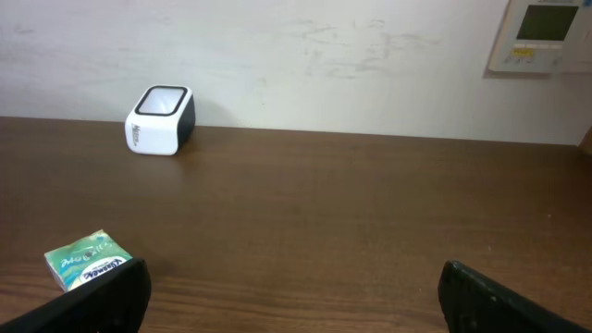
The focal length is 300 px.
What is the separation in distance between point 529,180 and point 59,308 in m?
0.615

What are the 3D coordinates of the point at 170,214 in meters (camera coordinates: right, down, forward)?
(-0.157, 0.062, 0.383)

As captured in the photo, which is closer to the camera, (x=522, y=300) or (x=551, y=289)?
(x=522, y=300)

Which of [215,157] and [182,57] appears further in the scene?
[182,57]

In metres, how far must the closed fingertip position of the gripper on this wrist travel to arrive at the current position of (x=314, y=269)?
0.231

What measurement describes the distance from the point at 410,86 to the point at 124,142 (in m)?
0.553

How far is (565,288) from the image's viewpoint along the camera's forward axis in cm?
30.3

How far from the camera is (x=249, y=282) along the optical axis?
0.296m

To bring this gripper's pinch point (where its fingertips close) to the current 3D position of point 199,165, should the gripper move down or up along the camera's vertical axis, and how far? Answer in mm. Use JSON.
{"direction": "up", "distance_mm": 35}

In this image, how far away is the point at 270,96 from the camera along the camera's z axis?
1.983 feet

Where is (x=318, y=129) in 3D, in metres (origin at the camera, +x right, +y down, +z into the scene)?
(0.054, -0.075, 0.636)

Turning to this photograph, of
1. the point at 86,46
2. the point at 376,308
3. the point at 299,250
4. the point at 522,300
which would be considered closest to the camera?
the point at 522,300

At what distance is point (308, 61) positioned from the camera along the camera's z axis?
56.8 cm

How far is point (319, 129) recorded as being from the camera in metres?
0.636

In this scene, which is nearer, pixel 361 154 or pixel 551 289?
pixel 551 289

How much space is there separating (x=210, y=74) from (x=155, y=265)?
15.63 inches

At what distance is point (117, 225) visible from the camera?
1.181ft

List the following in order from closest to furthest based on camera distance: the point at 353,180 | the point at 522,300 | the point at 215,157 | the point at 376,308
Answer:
the point at 522,300 < the point at 376,308 < the point at 353,180 < the point at 215,157

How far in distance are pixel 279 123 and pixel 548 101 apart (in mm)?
534

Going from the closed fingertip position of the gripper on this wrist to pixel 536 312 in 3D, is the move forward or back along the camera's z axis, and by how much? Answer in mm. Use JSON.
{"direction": "back", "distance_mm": 33}

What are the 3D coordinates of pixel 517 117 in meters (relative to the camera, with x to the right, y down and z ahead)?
(0.455, -0.096, 0.603)

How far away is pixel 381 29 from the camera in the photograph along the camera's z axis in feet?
1.757

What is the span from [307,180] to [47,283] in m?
0.326

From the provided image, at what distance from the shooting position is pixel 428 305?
0.280m

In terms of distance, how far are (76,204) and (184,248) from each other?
0.179m

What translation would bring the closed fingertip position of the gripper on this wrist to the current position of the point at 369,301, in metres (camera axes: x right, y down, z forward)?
(0.072, 0.093, 0.187)

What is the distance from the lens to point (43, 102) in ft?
2.068
